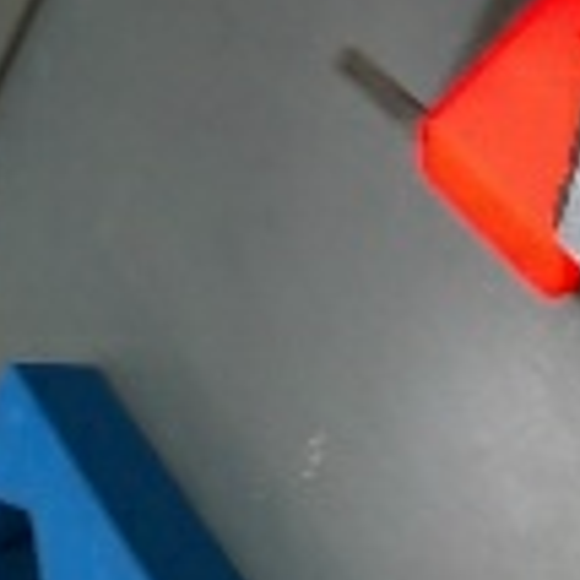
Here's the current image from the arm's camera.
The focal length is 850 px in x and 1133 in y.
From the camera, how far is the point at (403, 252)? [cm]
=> 32.4 cm
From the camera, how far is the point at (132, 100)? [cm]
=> 39.8 cm
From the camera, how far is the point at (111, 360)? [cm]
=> 39.4 cm
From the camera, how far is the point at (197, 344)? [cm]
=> 37.0 cm
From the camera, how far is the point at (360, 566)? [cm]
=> 32.5 cm
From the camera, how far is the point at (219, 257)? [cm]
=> 36.7 cm
